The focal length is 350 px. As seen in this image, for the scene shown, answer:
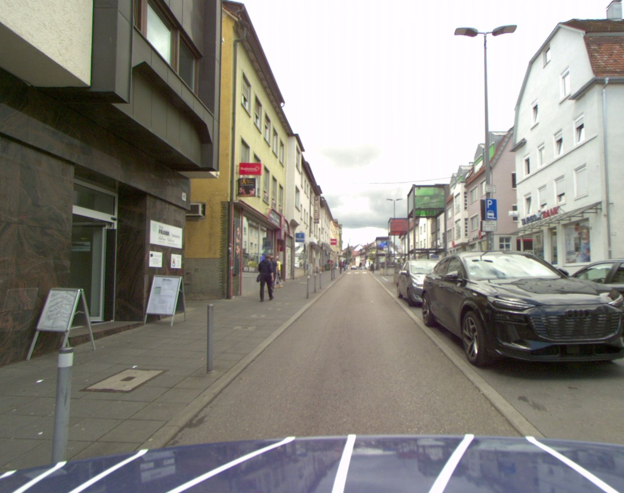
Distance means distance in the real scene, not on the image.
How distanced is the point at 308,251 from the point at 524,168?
64.3 ft

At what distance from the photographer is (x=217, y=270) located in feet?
42.2

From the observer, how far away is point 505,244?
1166 inches

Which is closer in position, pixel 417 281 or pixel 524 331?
pixel 524 331

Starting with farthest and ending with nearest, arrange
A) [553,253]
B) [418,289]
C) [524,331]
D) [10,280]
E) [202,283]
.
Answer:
[553,253]
[202,283]
[418,289]
[10,280]
[524,331]

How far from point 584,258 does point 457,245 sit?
24844 mm

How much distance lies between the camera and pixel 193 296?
42.2ft

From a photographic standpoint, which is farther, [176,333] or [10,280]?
[176,333]

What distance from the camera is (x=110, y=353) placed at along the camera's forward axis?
6337mm

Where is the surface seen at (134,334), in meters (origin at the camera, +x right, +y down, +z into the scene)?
(-3.65, 1.87, 7.71)

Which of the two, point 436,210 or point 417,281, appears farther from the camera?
point 436,210

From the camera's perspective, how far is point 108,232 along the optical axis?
27.0ft

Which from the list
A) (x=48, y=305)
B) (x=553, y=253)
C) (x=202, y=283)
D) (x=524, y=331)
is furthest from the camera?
(x=553, y=253)

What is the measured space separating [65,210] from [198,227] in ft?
22.8

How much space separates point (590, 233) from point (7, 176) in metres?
22.4

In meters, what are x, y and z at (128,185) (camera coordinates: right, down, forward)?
(-3.65, -1.22, 7.63)

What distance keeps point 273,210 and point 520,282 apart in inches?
530

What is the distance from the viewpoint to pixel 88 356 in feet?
20.1

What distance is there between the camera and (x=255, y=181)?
16.5m

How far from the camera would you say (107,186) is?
827 centimetres

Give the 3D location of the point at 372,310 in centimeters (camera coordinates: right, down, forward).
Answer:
(202, 209, 1106)

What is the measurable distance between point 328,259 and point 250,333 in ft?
159

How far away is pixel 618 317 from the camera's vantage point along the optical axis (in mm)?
3707
